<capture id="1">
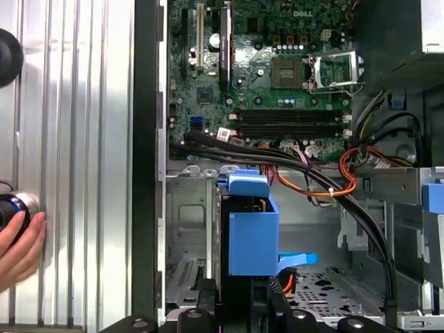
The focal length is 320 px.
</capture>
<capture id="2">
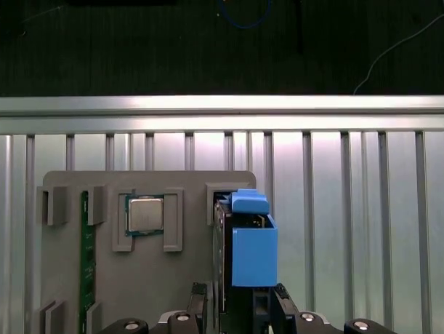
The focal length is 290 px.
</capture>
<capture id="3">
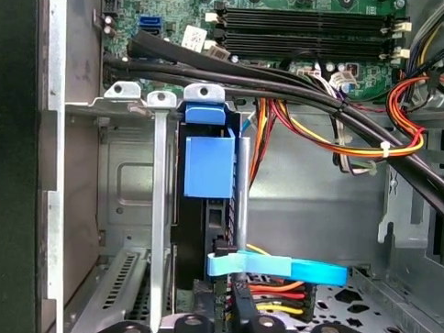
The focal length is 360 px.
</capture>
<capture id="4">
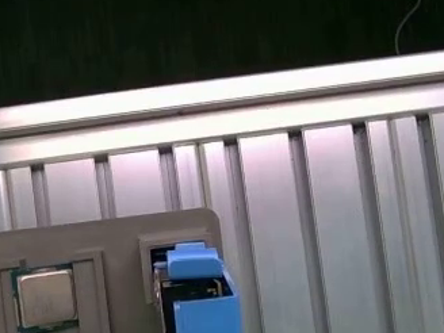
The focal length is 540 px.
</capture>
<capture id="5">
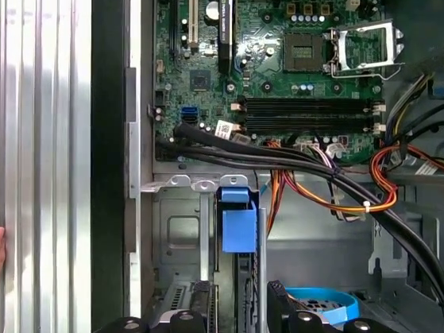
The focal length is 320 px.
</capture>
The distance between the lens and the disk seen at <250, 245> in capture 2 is 12.9 cm.
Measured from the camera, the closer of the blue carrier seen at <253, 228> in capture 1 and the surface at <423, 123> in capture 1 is the blue carrier seen at <253, 228> in capture 1.
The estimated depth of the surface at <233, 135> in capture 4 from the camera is 33.3 cm.
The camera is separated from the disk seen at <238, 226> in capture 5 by 19.3 cm.
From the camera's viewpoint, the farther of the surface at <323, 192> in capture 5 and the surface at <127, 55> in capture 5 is the surface at <323, 192> in capture 5.
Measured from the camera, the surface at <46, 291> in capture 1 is 43.2 cm away.
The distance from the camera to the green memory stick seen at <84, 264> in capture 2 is 25.1 cm.
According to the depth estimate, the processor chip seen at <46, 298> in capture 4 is 29.3 cm from the camera.
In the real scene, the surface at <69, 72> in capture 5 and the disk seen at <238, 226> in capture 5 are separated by 27.7 cm, point to point.
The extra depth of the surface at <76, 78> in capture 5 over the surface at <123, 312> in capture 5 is 17.1 cm.
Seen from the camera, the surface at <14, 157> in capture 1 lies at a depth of 43.7 cm.
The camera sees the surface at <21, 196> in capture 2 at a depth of 27.9 cm.
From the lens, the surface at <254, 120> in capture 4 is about 33.5 cm away.
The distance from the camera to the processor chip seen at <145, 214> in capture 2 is 26.6 cm.
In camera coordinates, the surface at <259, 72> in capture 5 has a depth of 33.4 cm.
